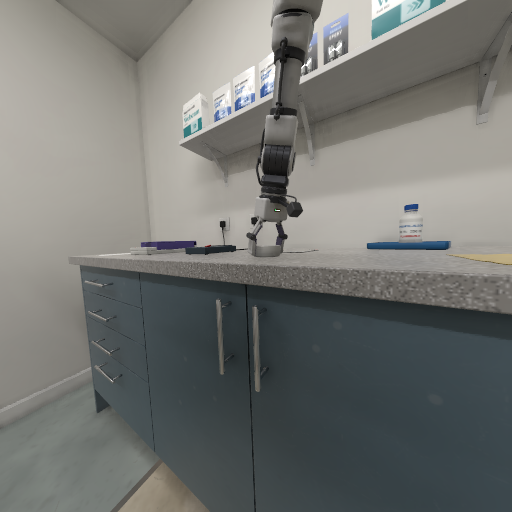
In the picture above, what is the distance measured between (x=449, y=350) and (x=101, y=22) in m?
2.402

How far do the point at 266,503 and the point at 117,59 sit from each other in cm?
257.8

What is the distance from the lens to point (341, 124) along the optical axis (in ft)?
2.535

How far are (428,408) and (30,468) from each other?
1.515m

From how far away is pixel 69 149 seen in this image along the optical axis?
118.2 cm

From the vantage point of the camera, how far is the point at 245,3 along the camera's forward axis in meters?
0.957

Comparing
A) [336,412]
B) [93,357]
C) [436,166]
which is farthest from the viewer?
[93,357]

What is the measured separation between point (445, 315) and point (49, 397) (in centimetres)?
193.1

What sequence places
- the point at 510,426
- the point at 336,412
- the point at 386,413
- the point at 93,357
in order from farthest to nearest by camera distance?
1. the point at 93,357
2. the point at 336,412
3. the point at 386,413
4. the point at 510,426

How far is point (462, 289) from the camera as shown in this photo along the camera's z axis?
19.2cm

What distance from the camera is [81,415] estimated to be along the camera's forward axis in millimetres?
1023

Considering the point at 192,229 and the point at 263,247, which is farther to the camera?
the point at 192,229

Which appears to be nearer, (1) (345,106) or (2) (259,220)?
(2) (259,220)

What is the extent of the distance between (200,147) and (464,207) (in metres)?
1.176

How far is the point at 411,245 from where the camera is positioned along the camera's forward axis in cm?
54.2

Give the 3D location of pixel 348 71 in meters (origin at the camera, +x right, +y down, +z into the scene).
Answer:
(0.299, -0.595, 0.579)

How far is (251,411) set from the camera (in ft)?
1.382

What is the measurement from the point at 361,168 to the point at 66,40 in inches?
79.09

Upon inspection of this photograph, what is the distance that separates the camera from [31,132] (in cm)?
104.8

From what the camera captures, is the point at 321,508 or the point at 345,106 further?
the point at 345,106

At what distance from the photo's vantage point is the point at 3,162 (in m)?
0.969

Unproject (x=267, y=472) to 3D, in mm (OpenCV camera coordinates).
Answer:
(26, 491, 407)

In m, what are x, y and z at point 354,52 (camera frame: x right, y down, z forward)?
(0.292, -0.604, 0.532)
